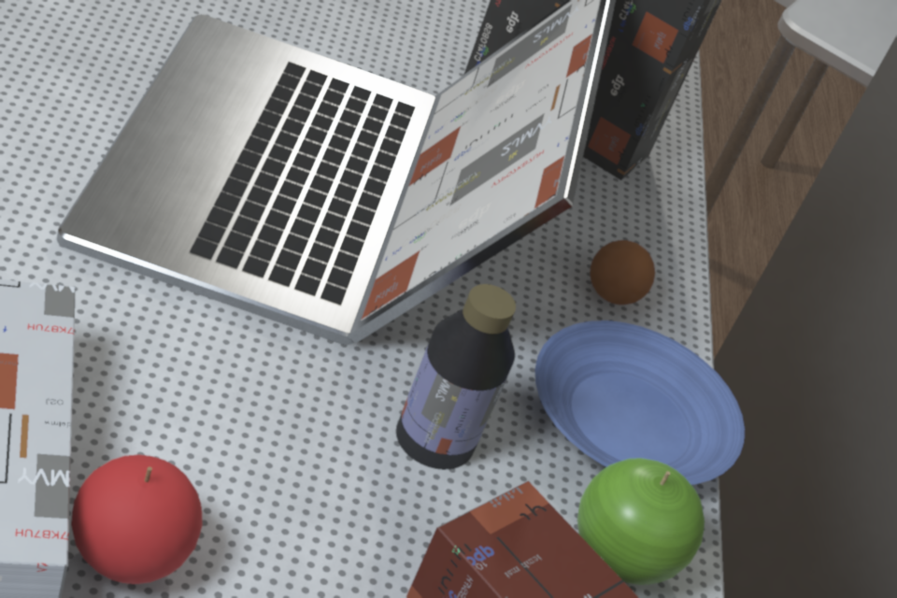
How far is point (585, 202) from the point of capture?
127.7cm

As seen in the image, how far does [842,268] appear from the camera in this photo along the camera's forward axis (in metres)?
1.954

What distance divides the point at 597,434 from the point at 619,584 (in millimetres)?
194

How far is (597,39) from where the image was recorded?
1.116 m

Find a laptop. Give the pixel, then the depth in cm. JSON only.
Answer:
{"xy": [338, 172], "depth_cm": 119.2}

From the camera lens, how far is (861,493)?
1.698 m

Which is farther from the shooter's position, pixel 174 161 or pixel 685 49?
pixel 685 49

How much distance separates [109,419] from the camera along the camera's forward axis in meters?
0.964

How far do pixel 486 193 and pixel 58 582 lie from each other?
1.320ft

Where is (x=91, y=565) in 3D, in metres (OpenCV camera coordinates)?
(-0.197, 0.147, 0.861)

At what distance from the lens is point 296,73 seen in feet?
4.166

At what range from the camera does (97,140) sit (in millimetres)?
1156

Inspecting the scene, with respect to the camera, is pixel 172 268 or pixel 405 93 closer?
pixel 172 268

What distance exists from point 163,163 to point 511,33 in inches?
13.04

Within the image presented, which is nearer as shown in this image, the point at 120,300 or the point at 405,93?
the point at 120,300

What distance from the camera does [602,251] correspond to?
117.0 cm

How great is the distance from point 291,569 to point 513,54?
490 millimetres

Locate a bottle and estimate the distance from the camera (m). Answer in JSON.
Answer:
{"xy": [459, 381], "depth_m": 0.960}

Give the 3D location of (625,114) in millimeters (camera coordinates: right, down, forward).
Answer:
(145, -151, 1281)
